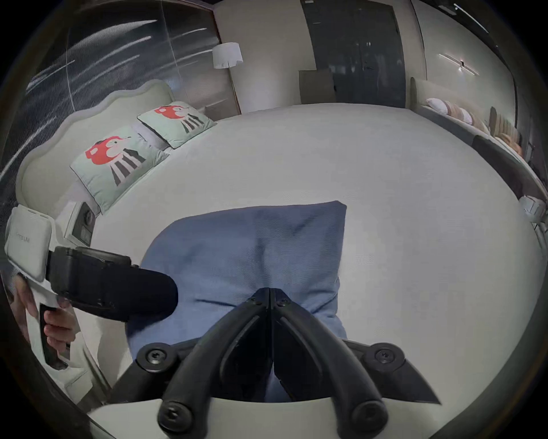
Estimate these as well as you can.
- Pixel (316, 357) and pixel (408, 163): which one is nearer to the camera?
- pixel (316, 357)
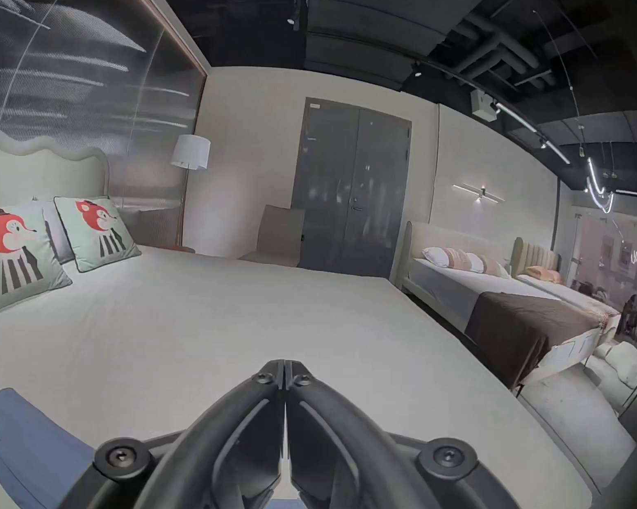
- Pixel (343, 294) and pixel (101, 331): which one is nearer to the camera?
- pixel (101, 331)
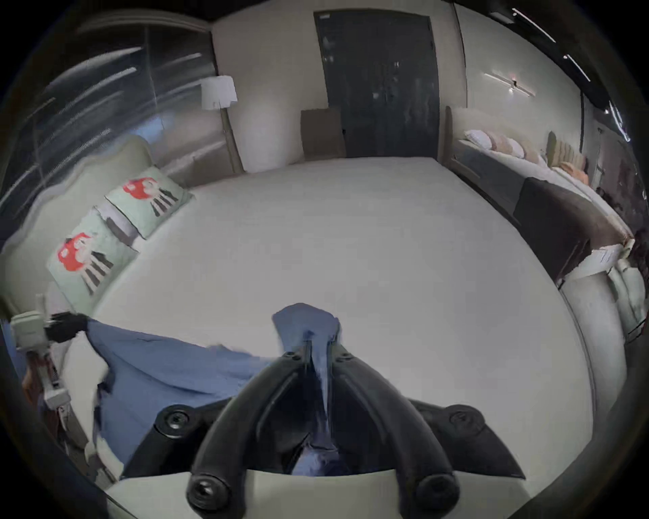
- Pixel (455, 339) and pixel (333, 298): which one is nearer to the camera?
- pixel (455, 339)
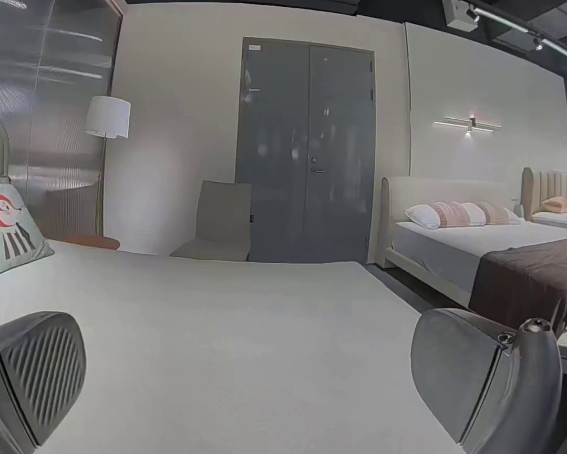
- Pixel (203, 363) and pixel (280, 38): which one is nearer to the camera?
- pixel (203, 363)
